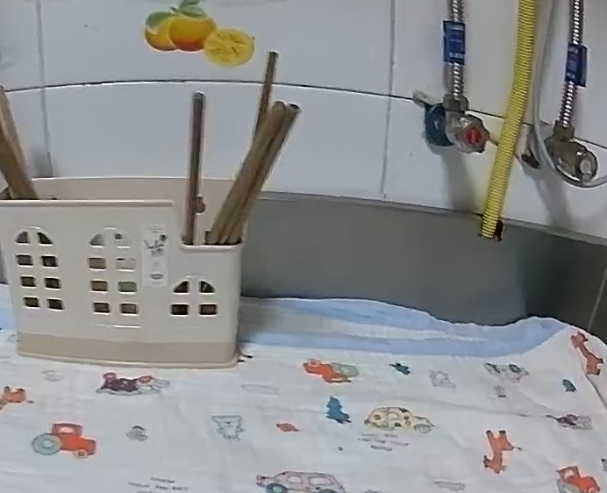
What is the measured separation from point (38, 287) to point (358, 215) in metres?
0.31

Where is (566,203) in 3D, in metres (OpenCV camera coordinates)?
(0.312, -0.068, 0.585)

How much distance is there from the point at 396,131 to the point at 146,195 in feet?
0.84

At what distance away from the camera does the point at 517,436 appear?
39.8 centimetres

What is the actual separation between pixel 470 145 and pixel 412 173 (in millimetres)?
92

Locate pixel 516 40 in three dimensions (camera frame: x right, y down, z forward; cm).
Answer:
(23.3, -22.2, 51.0)

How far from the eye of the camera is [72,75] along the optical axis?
469 mm

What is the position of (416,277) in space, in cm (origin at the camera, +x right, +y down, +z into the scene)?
(11.9, 2.8, 56.4)

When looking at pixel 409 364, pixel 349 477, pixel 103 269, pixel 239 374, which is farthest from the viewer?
pixel 409 364

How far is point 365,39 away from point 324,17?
0.04 metres

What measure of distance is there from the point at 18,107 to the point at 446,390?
47.2cm

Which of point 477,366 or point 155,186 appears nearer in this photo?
point 155,186

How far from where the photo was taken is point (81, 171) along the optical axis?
502mm

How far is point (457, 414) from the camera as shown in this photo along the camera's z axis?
0.41m

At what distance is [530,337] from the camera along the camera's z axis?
21.13 inches

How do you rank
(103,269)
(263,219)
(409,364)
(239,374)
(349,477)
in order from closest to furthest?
(349,477)
(103,269)
(239,374)
(409,364)
(263,219)

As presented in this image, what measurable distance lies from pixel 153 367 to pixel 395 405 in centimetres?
19.9

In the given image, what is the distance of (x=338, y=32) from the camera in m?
0.49

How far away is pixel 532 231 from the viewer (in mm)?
566

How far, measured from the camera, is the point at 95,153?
0.50m

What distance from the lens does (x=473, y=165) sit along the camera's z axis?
1.832 feet

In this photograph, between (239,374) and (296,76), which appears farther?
(296,76)

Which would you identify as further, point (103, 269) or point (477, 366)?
point (477, 366)
